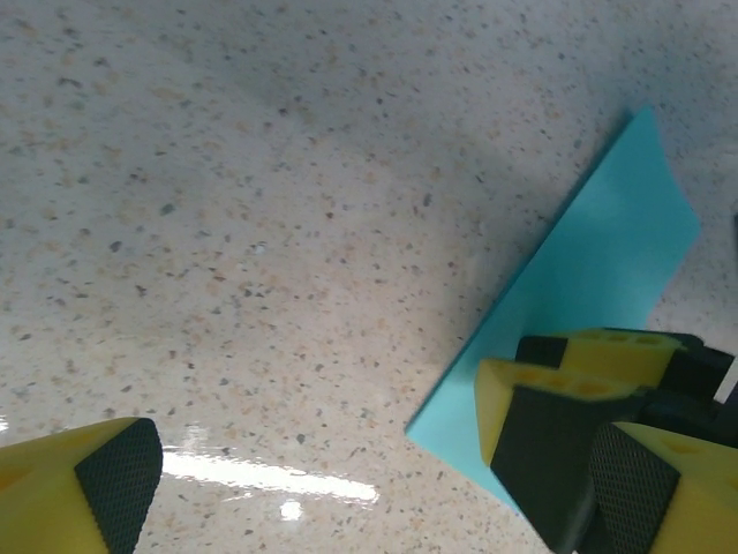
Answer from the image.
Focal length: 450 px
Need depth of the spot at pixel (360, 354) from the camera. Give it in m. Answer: Somewhere near 0.178 meters.
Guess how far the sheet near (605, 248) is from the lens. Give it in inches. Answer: 8.9 inches from the camera.
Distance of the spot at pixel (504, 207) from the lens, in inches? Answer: Close to 7.7 inches.
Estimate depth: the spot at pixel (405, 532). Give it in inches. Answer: About 8.0 inches.
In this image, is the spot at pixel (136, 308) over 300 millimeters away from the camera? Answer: no
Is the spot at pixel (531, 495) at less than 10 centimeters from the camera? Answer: no
